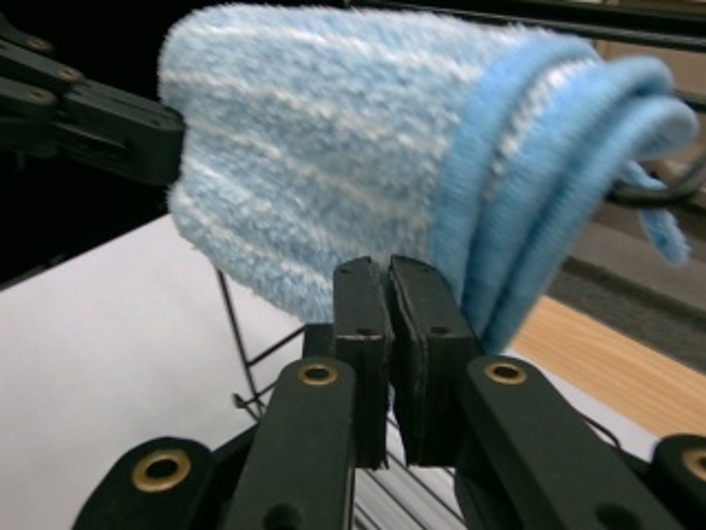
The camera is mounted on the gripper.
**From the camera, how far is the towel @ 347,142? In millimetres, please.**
128 millimetres.

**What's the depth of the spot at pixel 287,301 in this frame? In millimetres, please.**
153 millimetres.

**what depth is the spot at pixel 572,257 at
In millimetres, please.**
1435 millimetres.

